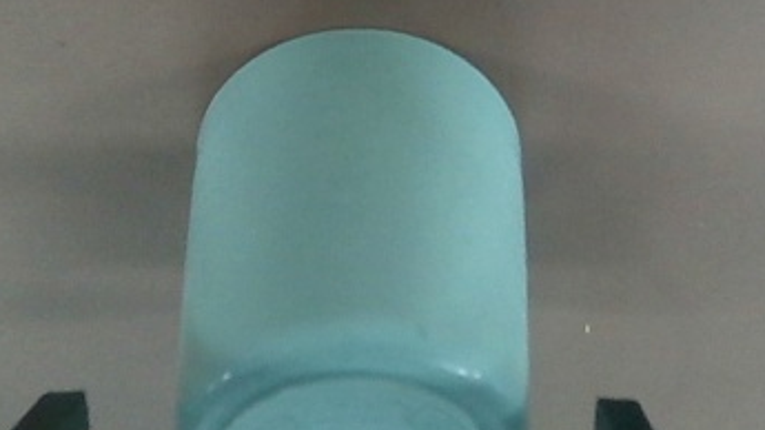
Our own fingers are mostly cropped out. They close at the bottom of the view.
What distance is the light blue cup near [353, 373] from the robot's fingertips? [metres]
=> 0.046
